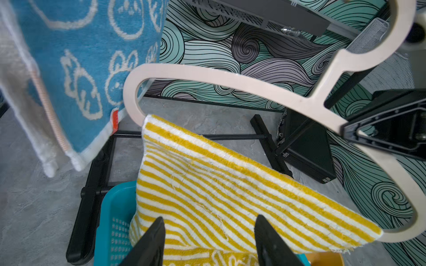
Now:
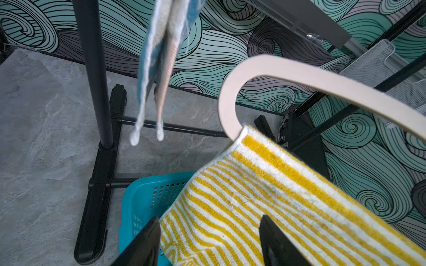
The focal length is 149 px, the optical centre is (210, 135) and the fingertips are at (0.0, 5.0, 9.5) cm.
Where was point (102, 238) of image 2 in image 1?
[91, 241]
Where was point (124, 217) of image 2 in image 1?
[102, 219]
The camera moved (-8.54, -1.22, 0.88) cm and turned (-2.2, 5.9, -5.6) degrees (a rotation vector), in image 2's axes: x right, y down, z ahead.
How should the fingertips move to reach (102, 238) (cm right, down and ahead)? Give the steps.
Same point in image 1: (91, 241)
Lens distortion: small
With the camera's turn undone = (91, 241) rotated by (2.2, -5.9, 5.6) degrees = (57, 229)
Parallax in x = 57 - 102 = -45 px
Pixels from centre = 57 - 210 = -153 px
Depth = (focal length * move right - pixels from centre * move ahead) / parallax = (149 * (-8.54) - (-153) * 0.88) / (-45) = (-1272.46 - (-134.64)) / (-45) = -1137.82 / (-45) = 25.3 cm
Right of the camera ≈ -18.3 cm
Down from the camera ≈ 16.4 cm
From the fingertips = (right, down, depth) - fingertips = (-18.3, 16.4, 25.3) - (0.0, 5.0, 9.5) = (-18.3, 11.4, 15.8) cm
Is that point where the fingertips would close? no
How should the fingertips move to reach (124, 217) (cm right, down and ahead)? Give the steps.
Same point in image 1: (102, 219)
Lens distortion: small
With the camera's turn undone = (102, 219) rotated by (2.2, -5.9, 5.6) degrees = (71, 206)
Parallax in x = 71 - 124 = -53 px
Pixels from centre = 71 - 210 = -139 px
Depth = (focal length * move right - pixels from centre * move ahead) / parallax = (149 * (-8.54) - (-139) * 0.88) / (-53) = (-1272.46 - (-122.32)) / (-53) = -1150.14 / (-53) = 21.7 cm
Right of the camera ≈ -12.5 cm
Down from the camera ≈ 11.1 cm
From the fingertips = (right, down, depth) - fingertips = (-12.5, 11.1, 21.7) - (0.0, 5.0, 9.5) = (-12.5, 6.1, 12.2) cm
Is that point where the fingertips would close? no
